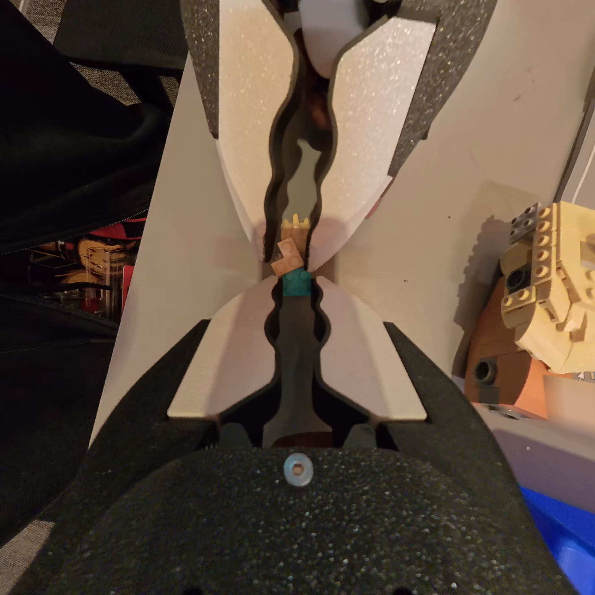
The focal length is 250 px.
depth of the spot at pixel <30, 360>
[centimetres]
16.5
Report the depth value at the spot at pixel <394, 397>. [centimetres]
6.8
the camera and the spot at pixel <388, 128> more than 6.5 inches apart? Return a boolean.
false
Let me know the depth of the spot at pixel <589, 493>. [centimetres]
14.0
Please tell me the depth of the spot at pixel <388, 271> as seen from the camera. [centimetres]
15.8
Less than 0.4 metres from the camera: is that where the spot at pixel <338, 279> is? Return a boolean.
true
